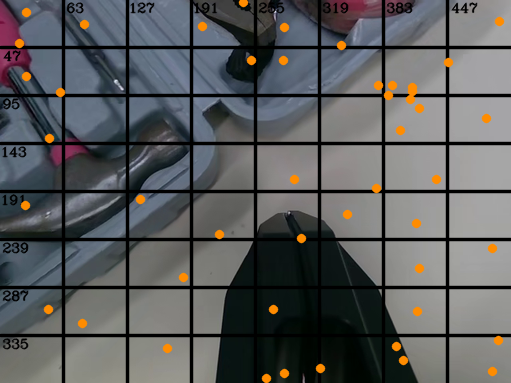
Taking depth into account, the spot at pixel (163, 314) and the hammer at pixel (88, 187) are 5.3 cm apart.
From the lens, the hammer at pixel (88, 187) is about 11.0 cm away.
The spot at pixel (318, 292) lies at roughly 6.0 cm from the camera.
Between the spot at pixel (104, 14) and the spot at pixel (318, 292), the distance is 14.0 cm.
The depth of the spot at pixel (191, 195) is 11.3 cm.
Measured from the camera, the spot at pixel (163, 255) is 12.1 cm away.
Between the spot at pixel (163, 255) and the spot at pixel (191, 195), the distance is 2.8 cm.
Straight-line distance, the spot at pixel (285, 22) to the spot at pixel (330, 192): 7.5 cm.
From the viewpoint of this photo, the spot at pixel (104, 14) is 13.1 cm away.
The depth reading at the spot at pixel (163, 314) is 11.5 cm.
